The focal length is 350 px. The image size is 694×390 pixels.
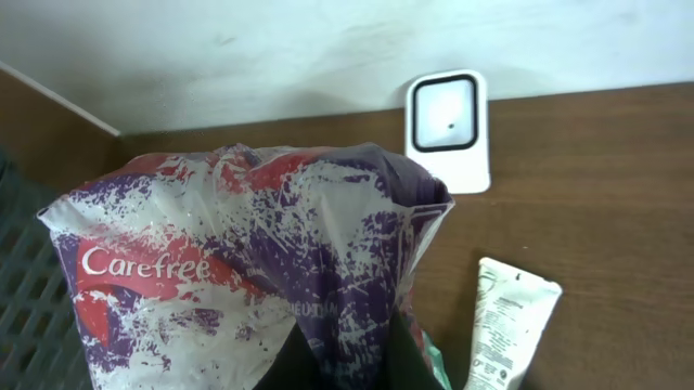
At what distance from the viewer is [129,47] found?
0.55 m

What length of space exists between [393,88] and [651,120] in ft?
0.98

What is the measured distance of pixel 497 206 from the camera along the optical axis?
0.41 m

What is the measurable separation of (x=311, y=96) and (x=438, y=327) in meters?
0.38

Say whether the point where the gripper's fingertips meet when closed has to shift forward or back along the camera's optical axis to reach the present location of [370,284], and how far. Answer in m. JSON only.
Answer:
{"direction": "back", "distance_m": 0.027}

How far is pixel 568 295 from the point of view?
33.7 cm

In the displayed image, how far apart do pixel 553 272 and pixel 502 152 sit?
154 millimetres

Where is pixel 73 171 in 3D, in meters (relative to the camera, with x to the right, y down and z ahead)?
(-0.619, -0.050, 0.797)

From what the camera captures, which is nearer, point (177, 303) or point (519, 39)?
point (177, 303)

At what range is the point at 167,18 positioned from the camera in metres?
0.47

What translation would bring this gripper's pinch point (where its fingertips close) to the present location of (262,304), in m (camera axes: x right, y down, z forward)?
(-0.022, -0.004, 0.003)

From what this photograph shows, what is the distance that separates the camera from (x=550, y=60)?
396 millimetres

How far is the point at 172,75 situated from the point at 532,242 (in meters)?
0.59

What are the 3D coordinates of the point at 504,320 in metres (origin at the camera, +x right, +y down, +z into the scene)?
(0.149, 0.117, 0.323)

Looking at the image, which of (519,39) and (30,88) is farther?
(30,88)

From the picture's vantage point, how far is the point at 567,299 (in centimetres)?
33.6

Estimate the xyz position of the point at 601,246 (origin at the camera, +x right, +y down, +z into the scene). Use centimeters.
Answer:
(25.4, 5.2, 34.4)

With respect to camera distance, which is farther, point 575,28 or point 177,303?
point 575,28

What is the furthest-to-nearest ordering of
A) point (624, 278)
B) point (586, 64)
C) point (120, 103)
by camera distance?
point (120, 103)
point (586, 64)
point (624, 278)

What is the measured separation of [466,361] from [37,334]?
0.68 meters

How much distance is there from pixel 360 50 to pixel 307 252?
42.5 centimetres

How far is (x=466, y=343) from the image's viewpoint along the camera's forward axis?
35.4cm

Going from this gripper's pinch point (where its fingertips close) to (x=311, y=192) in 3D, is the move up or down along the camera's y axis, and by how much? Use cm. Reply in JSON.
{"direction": "up", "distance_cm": 3.5}

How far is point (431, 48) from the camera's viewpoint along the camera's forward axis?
42.0cm

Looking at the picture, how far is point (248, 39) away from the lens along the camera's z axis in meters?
0.47

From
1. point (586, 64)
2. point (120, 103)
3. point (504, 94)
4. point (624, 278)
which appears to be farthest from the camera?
point (120, 103)

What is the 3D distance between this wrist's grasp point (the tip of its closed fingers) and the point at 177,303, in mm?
46
